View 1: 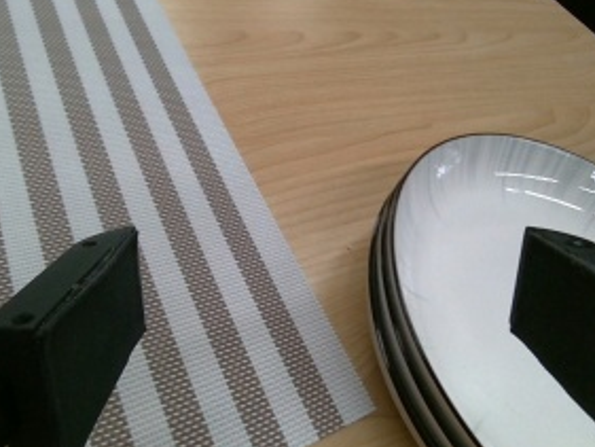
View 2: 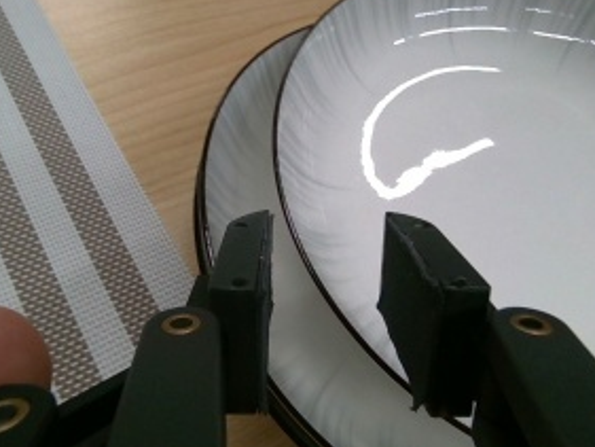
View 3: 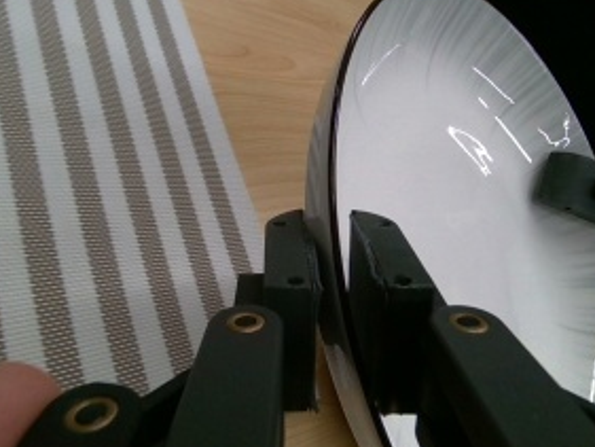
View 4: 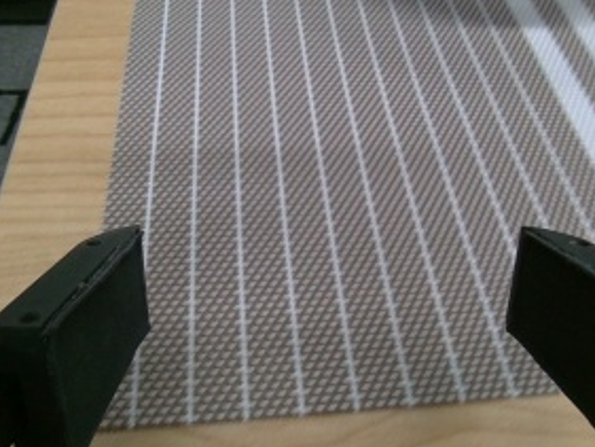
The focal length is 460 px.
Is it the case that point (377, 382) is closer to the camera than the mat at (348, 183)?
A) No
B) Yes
B
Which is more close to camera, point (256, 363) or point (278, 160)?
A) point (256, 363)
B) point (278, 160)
A
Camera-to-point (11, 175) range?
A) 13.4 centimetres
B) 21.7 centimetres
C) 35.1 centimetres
A
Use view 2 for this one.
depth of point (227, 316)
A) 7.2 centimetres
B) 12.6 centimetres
A
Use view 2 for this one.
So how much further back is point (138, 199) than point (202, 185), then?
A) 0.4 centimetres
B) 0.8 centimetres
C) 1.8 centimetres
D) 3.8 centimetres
D
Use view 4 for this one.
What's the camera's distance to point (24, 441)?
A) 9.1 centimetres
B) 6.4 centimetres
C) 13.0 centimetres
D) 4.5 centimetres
B
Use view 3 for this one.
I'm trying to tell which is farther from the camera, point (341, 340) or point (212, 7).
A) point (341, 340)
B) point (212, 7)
B
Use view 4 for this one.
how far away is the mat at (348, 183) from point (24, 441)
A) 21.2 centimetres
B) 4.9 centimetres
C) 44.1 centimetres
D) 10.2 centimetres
D
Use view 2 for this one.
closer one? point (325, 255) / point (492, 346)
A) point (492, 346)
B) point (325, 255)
A
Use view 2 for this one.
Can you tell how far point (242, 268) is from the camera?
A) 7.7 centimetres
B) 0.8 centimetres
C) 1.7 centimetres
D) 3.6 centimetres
A
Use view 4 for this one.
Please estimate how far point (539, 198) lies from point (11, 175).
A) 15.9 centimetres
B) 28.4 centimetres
A
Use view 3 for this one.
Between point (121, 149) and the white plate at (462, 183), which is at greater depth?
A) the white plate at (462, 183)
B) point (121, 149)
B
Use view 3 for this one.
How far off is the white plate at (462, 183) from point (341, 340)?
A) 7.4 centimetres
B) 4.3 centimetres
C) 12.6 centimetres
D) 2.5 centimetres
C
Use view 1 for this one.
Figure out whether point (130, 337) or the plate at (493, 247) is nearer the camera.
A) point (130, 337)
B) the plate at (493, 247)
A
